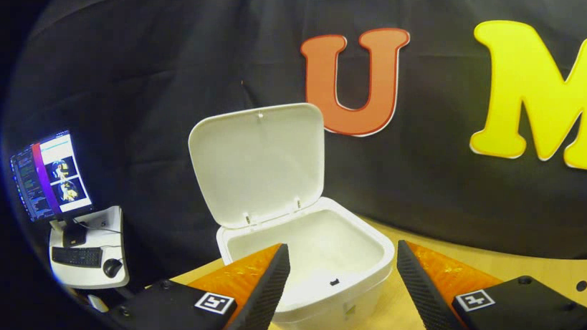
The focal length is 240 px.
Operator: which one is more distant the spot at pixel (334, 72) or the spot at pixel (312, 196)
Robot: spot at pixel (334, 72)
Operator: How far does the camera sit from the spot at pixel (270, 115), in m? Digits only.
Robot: 0.308
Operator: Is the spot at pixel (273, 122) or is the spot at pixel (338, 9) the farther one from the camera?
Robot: spot at pixel (338, 9)
